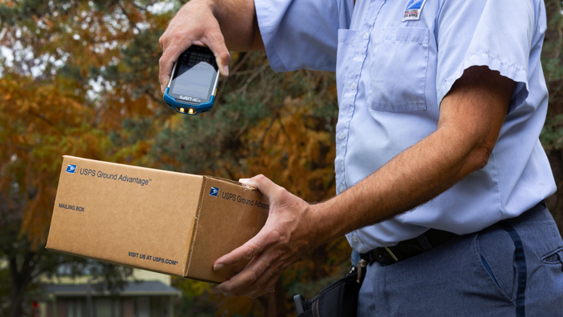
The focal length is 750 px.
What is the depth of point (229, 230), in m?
1.116
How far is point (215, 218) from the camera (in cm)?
109.8
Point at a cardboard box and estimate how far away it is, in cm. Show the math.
Location: (152, 217)
Edge pixels: (54, 207), (259, 228)
Size in the image = sqrt((259 - 54)**2 + (228 - 207)**2) = 206 px
True size ~ 30.5 cm
Distance from the camera = focal length * true size / size in the image = 750 * 30.5 / 206 = 111.0 cm
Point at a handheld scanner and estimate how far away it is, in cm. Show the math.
Location: (193, 82)
Edge pixels: (184, 114), (203, 47)
Size in the image = sqrt((203 - 184)**2 + (114 - 47)**2) = 70 px
True size ~ 11.2 cm
Distance from the camera = focal length * true size / size in the image = 750 * 11.2 / 70 = 120.0 cm
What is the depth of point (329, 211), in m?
1.088
